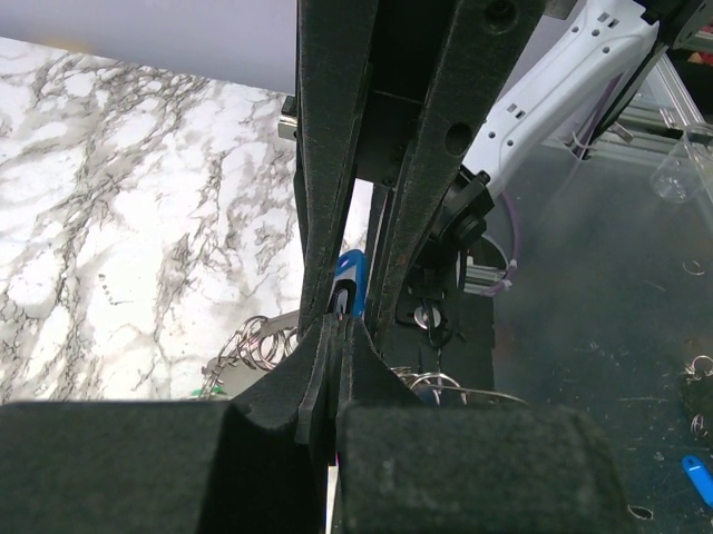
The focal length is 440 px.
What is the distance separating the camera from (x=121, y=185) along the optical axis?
0.527m

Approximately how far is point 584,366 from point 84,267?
55.7 centimetres

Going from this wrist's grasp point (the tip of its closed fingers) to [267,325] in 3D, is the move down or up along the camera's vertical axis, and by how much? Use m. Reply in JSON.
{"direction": "down", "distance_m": 0.037}

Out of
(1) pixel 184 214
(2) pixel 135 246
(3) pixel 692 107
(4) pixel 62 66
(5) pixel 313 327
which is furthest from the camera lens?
(3) pixel 692 107

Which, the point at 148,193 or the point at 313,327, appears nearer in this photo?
the point at 313,327

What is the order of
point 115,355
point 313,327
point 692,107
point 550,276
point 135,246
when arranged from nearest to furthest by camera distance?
1. point 313,327
2. point 115,355
3. point 135,246
4. point 550,276
5. point 692,107

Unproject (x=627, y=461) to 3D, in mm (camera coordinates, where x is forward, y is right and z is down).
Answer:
(435, 270, 191)

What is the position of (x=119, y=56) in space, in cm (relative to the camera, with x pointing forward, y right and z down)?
(67.6, -37.7, -33.9)

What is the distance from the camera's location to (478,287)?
523mm

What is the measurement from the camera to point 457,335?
0.483 meters

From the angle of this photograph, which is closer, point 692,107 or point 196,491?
point 196,491

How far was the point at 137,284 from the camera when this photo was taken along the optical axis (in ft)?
1.505

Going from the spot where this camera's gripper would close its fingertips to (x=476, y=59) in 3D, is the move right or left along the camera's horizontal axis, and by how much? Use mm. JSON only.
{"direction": "right", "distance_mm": 37}

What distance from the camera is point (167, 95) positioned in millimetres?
629

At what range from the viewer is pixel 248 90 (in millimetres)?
663

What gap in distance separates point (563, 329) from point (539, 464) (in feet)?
1.745

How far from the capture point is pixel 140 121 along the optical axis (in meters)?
0.591

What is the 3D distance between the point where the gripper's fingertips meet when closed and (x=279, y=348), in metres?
0.311

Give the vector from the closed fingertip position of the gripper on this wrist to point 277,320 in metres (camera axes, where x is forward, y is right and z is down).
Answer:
(0.311, -0.080, 0.032)

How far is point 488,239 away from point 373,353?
496 millimetres

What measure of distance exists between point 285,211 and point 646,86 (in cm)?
79.5

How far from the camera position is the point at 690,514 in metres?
0.416

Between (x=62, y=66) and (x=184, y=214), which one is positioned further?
(x=62, y=66)

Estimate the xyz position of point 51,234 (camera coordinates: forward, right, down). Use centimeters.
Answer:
(47.6, -34.0, -4.2)

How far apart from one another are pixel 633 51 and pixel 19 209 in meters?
0.642

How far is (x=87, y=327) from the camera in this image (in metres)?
0.426

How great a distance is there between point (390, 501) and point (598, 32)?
1.525 feet
